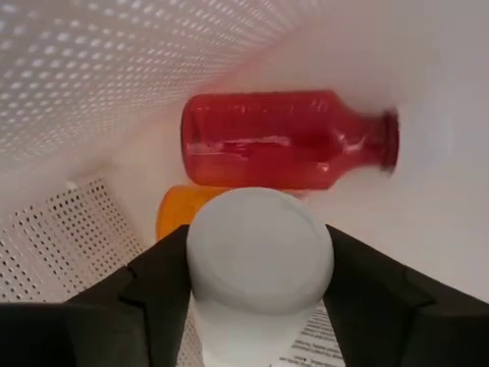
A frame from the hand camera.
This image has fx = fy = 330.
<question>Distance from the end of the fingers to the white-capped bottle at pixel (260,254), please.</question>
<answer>Roughly 2.4 centimeters.</answer>
